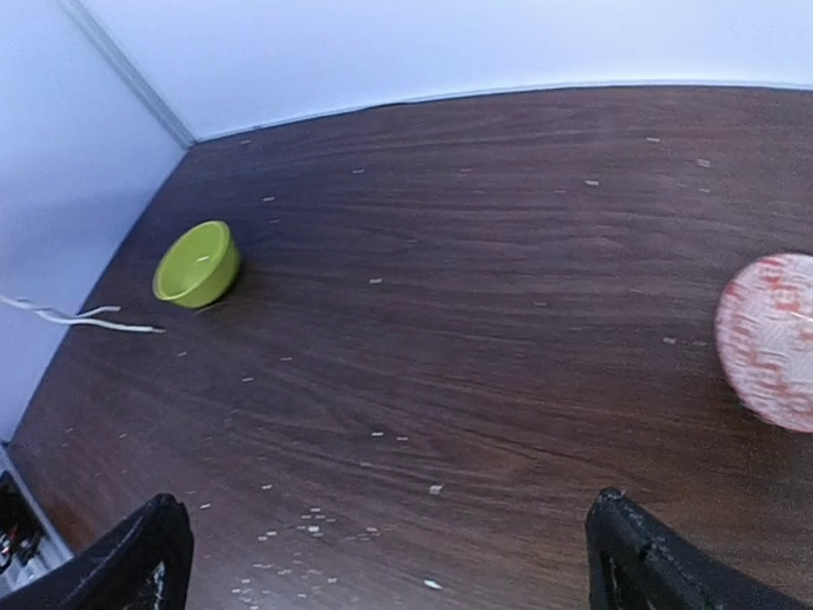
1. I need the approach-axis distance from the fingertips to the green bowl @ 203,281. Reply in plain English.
Counting only the direction the gripper points, the green bowl @ 203,281 is ahead of the jaw tips by 15.1 in.
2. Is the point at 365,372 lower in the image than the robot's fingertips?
No.
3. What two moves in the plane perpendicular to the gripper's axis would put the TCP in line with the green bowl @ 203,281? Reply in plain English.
The sideways and vertical offset from the gripper's axis to the green bowl @ 203,281 is 7.6 in left and 4.5 in down.
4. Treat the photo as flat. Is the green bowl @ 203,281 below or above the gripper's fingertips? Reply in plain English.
The green bowl @ 203,281 appears above the gripper's fingertips in the photo.
